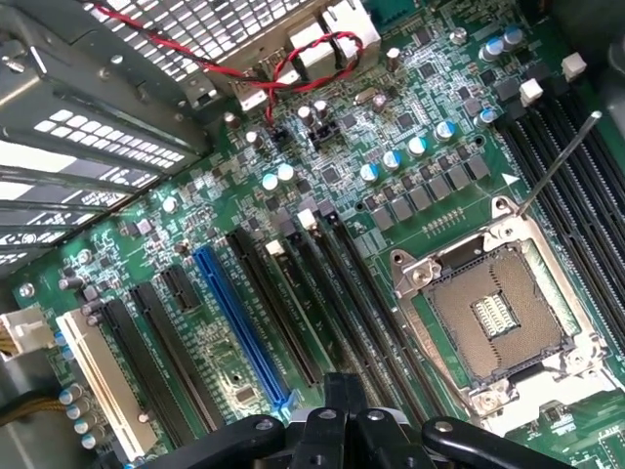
<question>Judging by the image, how wide do you think the bare processor socket is?</question>
<answer>About 7.9 centimetres.</answer>
<question>How far does the camera sit from the bare processor socket?</question>
<answer>About 19.2 centimetres.</answer>
